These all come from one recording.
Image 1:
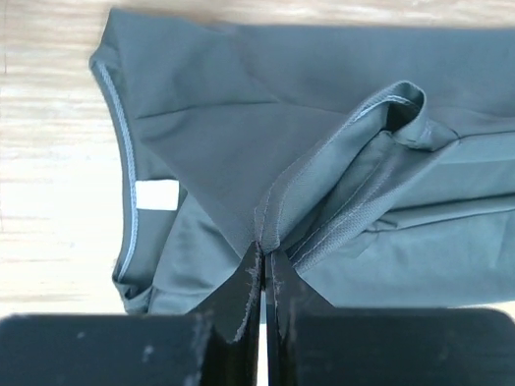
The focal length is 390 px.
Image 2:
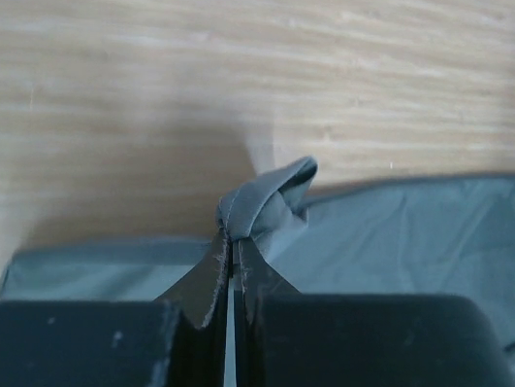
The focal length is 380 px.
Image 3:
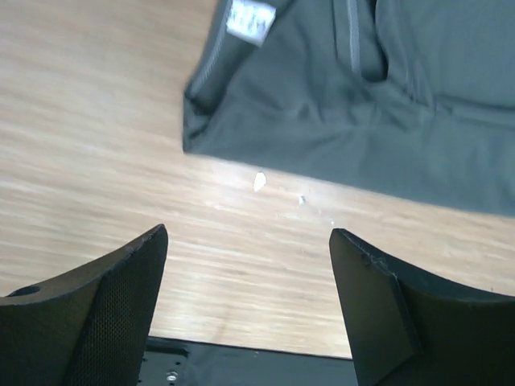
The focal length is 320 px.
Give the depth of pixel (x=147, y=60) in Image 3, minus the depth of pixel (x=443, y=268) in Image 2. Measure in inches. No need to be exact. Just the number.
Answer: -5
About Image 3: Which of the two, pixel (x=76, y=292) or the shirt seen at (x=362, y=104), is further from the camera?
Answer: shirt seen at (x=362, y=104)
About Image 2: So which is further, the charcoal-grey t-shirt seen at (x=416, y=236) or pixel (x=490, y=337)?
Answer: charcoal-grey t-shirt seen at (x=416, y=236)
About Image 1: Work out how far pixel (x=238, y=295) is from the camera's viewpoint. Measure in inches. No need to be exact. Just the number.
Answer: 4
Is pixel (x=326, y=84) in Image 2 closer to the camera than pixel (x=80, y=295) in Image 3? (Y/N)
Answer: N
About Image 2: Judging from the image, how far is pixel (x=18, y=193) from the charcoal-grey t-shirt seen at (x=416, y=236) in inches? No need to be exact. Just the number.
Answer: 13
